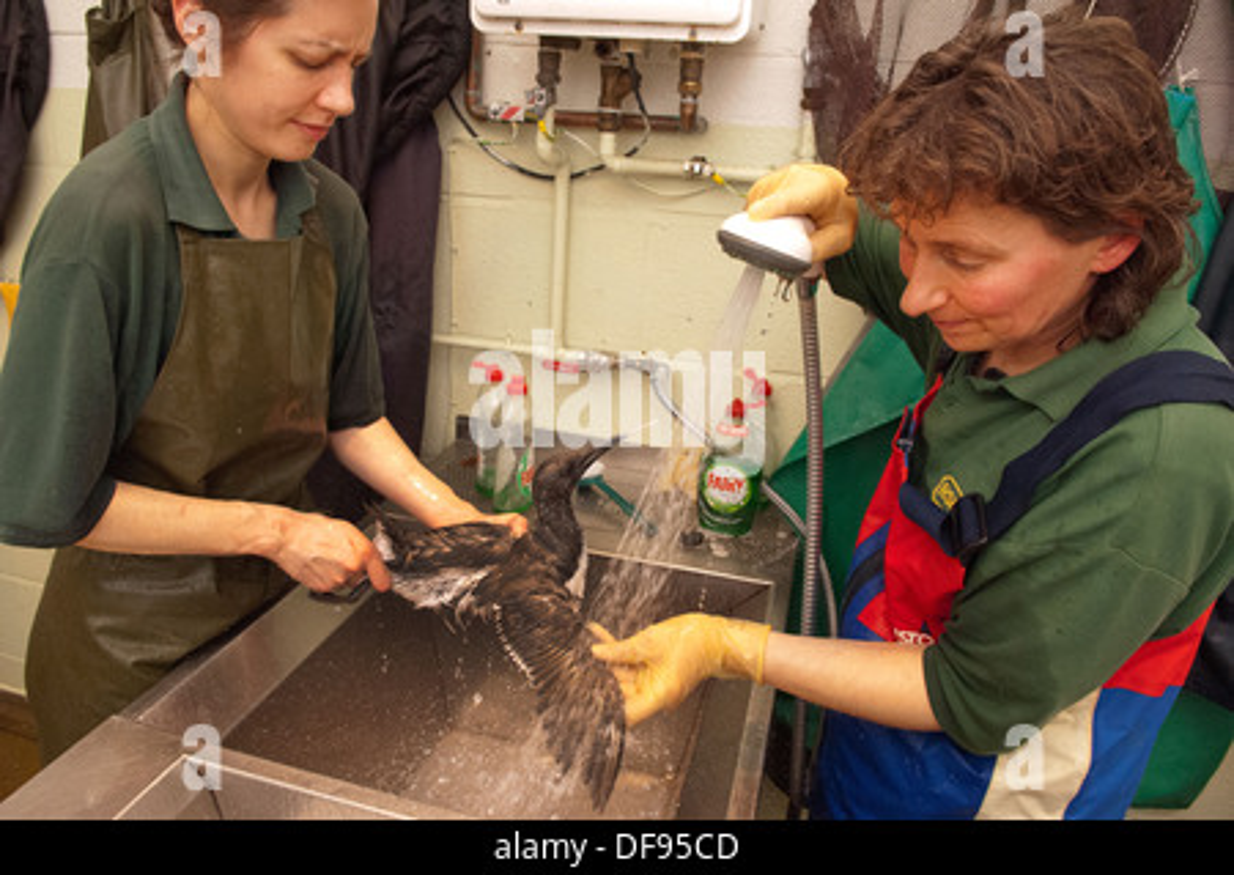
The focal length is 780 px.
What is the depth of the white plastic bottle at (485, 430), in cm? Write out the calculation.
Edges: (486, 360), (484, 498)
Actual span ≈ 33.1 cm
Span in pixels = √((486 - 484)² + (498 - 360)²) = 138 px
Depth = focal length · actual span / span in pixels = 780 · 33.1 / 138 = 187.1 cm
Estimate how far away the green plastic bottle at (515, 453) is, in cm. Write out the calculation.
Edges: (520, 376), (510, 512)
Actual span ≈ 30.9 cm
Span in pixels = √((520 - 510)² + (512 - 376)²) = 136 px
Depth = focal length · actual span / span in pixels = 780 · 30.9 / 136 = 177.2 cm
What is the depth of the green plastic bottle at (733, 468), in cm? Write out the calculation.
Edges: (739, 398), (723, 536)
Actual span ≈ 28.6 cm
Span in pixels = √((739 - 723)² + (536 - 398)²) = 139 px
Depth = focal length · actual span / span in pixels = 780 · 28.6 / 139 = 160.5 cm
